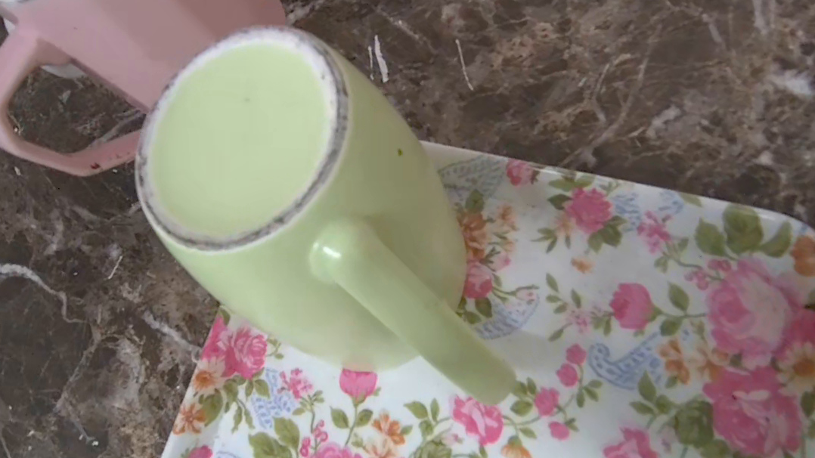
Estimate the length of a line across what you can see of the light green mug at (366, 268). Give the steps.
Physical span: about 12.2 cm
Endpoints: (180, 72), (494, 403)
Span in the image = sqrt((494 - 180)^2 + (403 - 72)^2) = 456 px
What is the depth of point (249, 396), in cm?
21.7
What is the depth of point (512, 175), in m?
0.199
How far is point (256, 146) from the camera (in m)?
0.122
